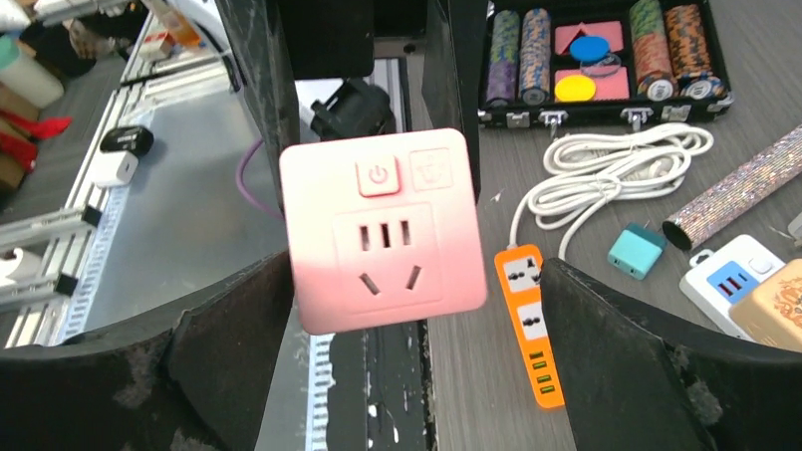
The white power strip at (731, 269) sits 38 centimeters from the gripper's fingertips.
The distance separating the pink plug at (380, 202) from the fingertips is 3 centimeters.
